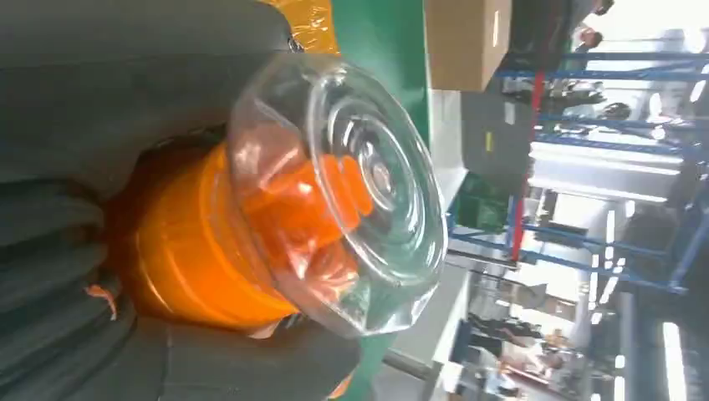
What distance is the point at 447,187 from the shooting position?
1.111 metres

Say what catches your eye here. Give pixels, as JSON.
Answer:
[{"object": "clear cap", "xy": [351, 188]}]
